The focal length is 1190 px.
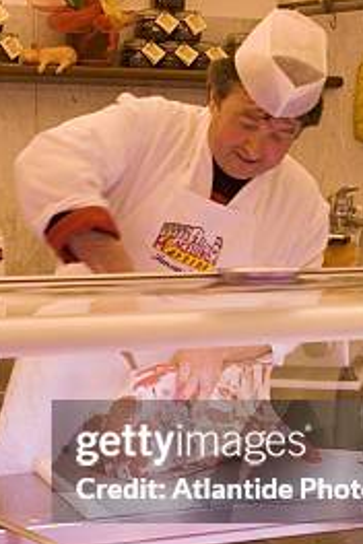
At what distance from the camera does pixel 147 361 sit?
1384 mm

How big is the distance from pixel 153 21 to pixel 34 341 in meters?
4.15

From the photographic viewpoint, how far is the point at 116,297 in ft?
4.56

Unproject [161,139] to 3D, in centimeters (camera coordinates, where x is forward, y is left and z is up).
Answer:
(274, 5, 31)

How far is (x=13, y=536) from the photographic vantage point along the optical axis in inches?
61.5

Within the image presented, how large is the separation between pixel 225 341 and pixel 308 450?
1.17ft

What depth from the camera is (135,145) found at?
2716 millimetres

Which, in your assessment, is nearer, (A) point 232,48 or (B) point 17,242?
(A) point 232,48

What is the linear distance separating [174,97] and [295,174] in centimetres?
266

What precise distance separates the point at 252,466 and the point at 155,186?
125 centimetres

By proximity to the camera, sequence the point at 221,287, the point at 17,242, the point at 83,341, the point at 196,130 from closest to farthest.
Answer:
the point at 83,341
the point at 221,287
the point at 196,130
the point at 17,242

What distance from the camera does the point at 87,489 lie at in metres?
1.59

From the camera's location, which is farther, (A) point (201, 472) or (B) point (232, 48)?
(B) point (232, 48)

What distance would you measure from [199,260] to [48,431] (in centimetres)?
119

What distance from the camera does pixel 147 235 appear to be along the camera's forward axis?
2.74 meters

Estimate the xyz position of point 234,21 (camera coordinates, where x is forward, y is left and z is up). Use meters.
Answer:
(5.59, -0.25, 1.17)

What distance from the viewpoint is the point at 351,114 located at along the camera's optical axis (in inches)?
219

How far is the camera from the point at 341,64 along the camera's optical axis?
5538 millimetres

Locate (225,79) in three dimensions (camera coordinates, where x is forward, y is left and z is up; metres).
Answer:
(2.60, -0.10, 0.42)

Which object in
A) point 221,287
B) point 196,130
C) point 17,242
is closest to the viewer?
point 221,287

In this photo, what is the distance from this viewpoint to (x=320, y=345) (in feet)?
4.78

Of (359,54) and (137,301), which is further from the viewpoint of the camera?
(359,54)

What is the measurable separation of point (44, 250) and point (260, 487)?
3.73 meters
